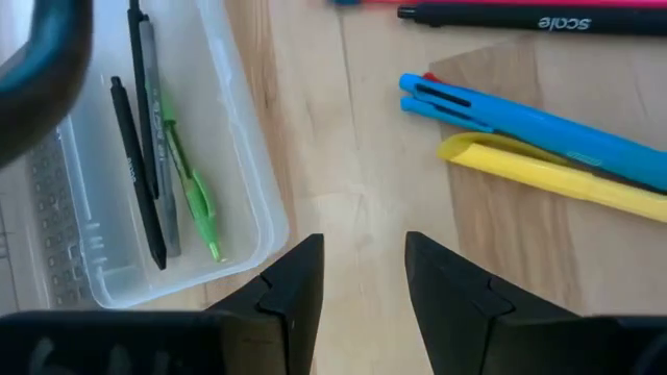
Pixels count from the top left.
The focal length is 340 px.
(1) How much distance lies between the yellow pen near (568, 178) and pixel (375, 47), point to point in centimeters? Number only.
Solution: 11.2
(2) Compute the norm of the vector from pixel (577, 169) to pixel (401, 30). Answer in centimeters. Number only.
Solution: 10.6
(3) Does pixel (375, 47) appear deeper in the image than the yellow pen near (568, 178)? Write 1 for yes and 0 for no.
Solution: 1
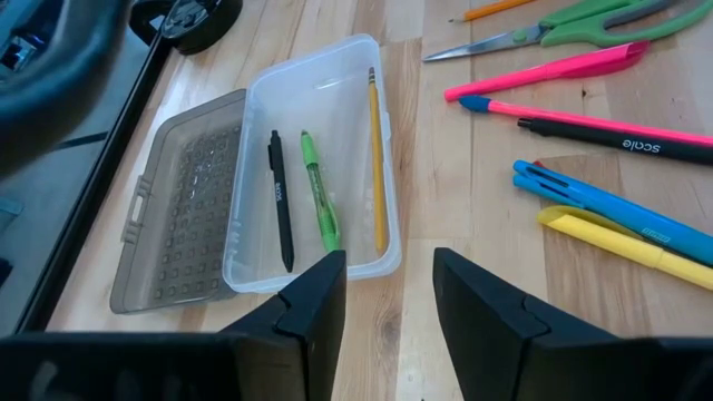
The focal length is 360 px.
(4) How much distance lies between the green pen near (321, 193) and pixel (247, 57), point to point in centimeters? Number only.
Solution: 25.9
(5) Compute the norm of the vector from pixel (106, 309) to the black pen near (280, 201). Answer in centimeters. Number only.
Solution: 22.4
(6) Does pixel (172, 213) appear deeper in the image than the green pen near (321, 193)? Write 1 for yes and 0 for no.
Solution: 1
